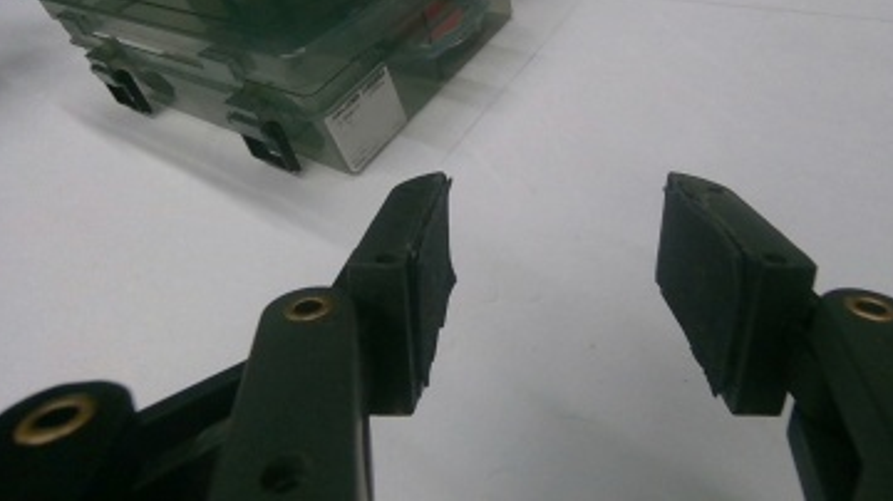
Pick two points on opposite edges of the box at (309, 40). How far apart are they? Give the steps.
True size ~ 20.1 cm
Opposite edges: (66, 29), (477, 48)
Size in the image = sqrt((477 - 66)**2 + (48 - 29)**2) = 411 px
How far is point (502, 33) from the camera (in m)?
0.27
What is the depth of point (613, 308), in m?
0.16
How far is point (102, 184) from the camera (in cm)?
24.7
